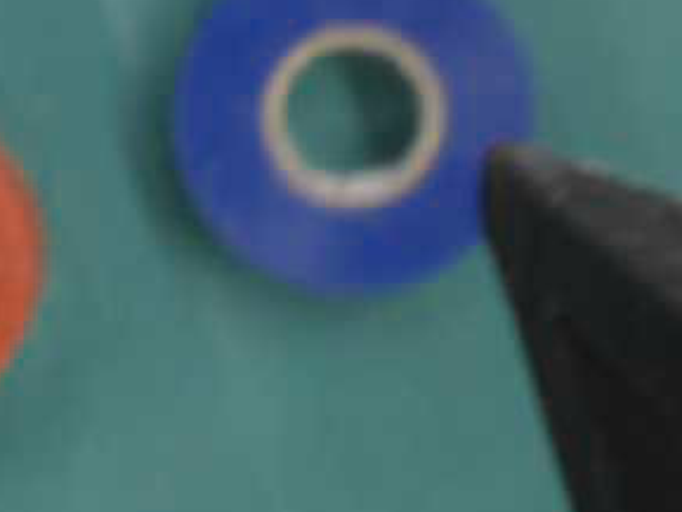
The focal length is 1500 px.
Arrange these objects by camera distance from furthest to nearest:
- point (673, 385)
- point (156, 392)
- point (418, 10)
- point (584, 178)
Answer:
1. point (156, 392)
2. point (418, 10)
3. point (584, 178)
4. point (673, 385)

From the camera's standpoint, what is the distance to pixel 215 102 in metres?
0.309

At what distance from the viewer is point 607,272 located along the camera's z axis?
0.126 m

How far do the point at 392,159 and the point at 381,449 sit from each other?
0.065 meters

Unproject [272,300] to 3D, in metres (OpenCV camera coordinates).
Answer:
(-0.015, 0.010, 0.334)

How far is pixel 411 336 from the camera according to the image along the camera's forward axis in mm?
338

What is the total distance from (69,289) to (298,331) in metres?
0.052

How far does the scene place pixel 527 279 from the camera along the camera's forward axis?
0.150 m

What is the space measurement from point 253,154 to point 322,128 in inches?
0.91

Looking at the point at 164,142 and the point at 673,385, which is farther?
the point at 164,142

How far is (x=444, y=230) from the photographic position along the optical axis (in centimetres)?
31.6

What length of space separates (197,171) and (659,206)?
0.604ft

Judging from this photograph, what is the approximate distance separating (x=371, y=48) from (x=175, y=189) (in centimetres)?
5.5

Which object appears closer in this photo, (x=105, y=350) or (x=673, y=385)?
(x=673, y=385)

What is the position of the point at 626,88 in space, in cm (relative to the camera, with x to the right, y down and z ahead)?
(6.2, -3.7, 33.3)

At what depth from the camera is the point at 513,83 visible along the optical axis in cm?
31.3

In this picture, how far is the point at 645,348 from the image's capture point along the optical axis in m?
0.118

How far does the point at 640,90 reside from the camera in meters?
0.334

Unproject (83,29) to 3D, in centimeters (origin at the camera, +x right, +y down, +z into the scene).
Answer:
(-5.6, -4.9, 32.3)

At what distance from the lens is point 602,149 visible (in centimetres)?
33.5

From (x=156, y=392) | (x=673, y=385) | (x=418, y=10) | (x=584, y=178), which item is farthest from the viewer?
(x=156, y=392)

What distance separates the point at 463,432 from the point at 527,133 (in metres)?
0.071

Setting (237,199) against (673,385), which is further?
(237,199)
